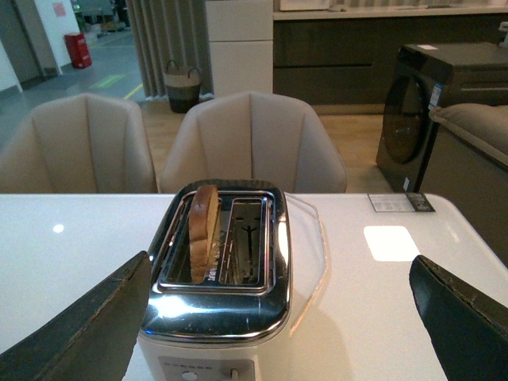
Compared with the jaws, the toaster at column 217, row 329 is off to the left.
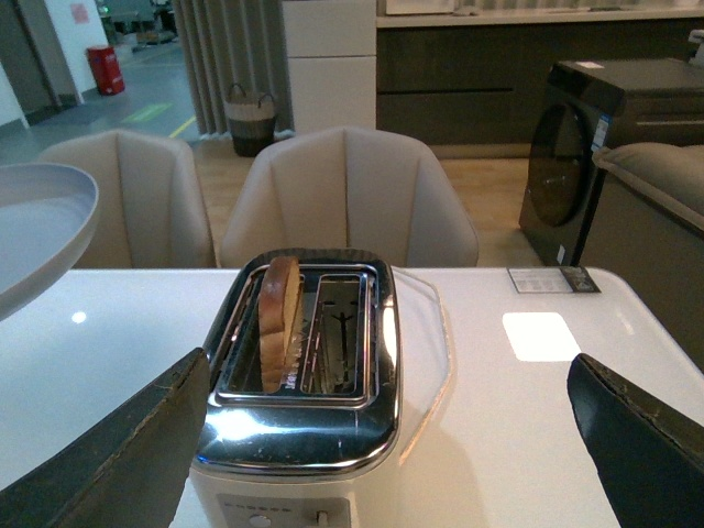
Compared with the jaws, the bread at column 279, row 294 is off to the left.
